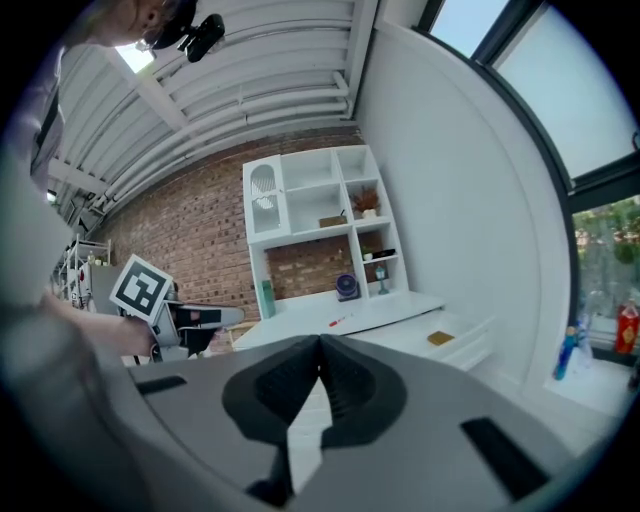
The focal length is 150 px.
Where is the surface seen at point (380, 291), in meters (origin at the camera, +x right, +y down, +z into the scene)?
(0.401, 0.230, 0.980)

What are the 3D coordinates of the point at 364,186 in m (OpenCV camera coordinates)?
(0.317, -0.531, 1.040)

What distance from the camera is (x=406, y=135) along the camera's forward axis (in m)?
0.76

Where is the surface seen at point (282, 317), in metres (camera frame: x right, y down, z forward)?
(-0.250, 0.381, 0.910)

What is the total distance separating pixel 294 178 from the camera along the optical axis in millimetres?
1224

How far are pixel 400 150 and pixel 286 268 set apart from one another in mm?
1262

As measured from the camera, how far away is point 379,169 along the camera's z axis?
1.24 metres

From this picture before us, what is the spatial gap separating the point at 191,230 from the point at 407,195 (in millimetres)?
1949

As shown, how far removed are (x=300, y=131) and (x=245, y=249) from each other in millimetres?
1403

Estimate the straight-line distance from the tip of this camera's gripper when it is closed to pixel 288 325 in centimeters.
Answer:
72.9

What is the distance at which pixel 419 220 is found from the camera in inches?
34.91

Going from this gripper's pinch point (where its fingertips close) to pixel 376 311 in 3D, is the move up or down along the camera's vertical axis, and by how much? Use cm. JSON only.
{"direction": "down", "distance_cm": 21.9}

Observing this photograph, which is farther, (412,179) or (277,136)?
(277,136)

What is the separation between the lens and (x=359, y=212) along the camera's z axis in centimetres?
110.6

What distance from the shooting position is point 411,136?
0.72 metres

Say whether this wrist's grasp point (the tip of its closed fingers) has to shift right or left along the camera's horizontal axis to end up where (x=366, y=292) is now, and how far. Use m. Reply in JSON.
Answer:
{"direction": "right", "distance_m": 0.293}

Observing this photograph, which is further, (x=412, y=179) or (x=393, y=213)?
(x=393, y=213)

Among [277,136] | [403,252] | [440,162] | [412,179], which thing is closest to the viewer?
[440,162]

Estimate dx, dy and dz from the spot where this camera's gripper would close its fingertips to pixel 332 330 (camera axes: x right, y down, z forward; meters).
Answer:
(0.052, 0.253, 0.491)

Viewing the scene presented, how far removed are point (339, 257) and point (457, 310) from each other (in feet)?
2.99

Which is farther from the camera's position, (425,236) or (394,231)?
(394,231)

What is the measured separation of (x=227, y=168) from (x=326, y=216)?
1194mm

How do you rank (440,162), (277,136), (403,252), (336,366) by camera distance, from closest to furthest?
(336,366) < (440,162) < (403,252) < (277,136)

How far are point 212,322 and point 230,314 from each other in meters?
0.03

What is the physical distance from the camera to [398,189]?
3.394 ft

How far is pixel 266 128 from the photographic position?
1217 millimetres

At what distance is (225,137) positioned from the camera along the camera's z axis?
3.849ft
